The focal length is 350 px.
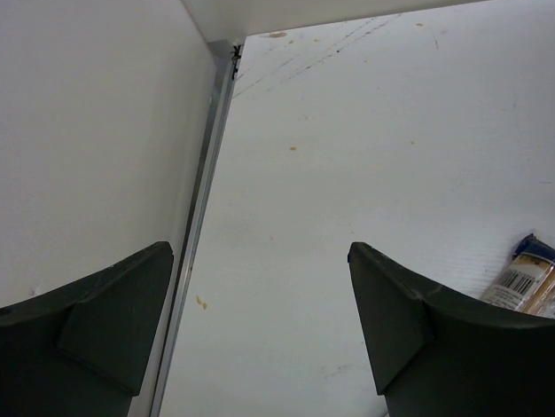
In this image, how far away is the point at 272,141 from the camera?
483mm

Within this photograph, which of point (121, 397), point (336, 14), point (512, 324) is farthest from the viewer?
point (336, 14)

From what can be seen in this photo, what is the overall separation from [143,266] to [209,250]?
1.109ft

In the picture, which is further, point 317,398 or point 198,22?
point 198,22

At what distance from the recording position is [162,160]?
1.612ft

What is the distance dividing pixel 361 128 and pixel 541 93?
0.668 feet

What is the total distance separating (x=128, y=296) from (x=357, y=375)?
0.30 m

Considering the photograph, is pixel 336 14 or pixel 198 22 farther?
pixel 198 22

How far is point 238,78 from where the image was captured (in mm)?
552

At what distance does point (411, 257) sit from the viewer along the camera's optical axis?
36.9 centimetres

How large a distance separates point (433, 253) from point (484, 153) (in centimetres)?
13.1

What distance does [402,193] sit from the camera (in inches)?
15.68

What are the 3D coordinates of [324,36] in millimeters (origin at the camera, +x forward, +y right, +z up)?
(529, 72, 262)

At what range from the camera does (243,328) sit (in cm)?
39.6

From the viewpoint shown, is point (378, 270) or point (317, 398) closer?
point (378, 270)

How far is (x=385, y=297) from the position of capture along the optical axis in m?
0.10

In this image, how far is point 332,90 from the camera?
1.590ft

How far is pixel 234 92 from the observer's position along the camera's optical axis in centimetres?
54.3

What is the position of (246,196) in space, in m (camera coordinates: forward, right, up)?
(0.462, -0.041, 0.016)

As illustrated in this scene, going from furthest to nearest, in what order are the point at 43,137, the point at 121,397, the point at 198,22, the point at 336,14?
the point at 198,22 > the point at 336,14 > the point at 43,137 > the point at 121,397

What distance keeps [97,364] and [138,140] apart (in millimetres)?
402

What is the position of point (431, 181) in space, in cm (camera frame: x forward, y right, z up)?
(39.4, 17.5, 3.1)

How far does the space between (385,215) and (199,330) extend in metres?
0.26
